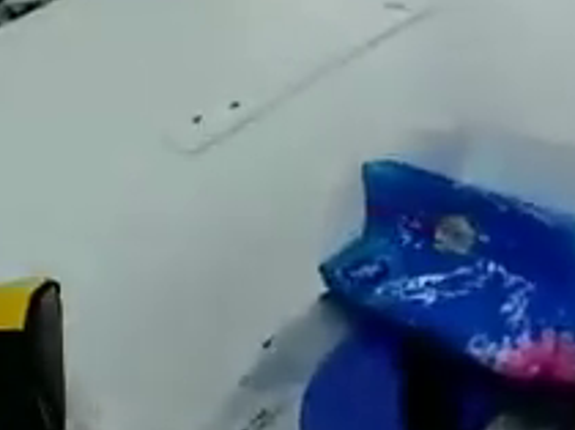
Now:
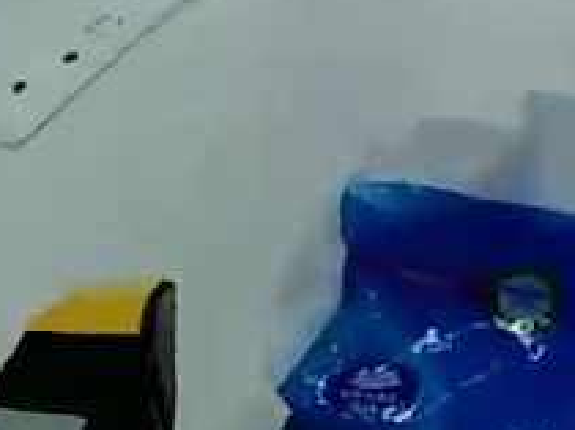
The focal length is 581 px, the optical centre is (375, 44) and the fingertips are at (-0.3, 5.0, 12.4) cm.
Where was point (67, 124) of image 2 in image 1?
[229, 144]
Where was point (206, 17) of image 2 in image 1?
[334, 88]
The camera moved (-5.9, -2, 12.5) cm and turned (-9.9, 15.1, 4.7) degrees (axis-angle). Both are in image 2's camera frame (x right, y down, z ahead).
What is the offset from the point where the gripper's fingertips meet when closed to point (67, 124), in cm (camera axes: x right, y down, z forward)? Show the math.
Same point in image 1: (229, 144)
Lens distortion: significant, but it mostly cancels in the depth
Corrected for the turn = (229, 144) rotated by (9.9, -15.1, -4.7) degrees = (60, 67)
Parallax in y = 67 - 124 = -57 px
Pixels from centre = 67 - 44 = 23 px
Depth = (focal length * move down - pixels from centre * move ahead) / parallax = (581 * (-2) - 23 * 12.5) / (-57) = (-1162 - 287.5) / (-57) = -1449.5 / (-57) = 25.4 cm
Right of the camera ≈ -15.1 cm
Down from the camera ≈ 3.9 cm
Offset = (right, down, depth) - fingertips = (-15.1, 3.9, 25.4) - (-0.3, 5.0, 12.4) = (-14.8, -1.1, 13.0) cm
Between the fingers? no
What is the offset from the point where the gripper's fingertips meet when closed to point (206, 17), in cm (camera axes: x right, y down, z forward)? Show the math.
Same point in image 1: (334, 88)
Lens distortion: too large to triangulate
Depth ≈ 30.4 cm
Right of the camera ≈ -9.1 cm
Down from the camera ≈ -1.4 cm
Offset = (right, down, depth) - fingertips = (-9.1, -1.4, 30.4) - (-0.3, 5.0, 12.4) = (-8.8, -6.4, 18.0) cm
Between the fingers? no
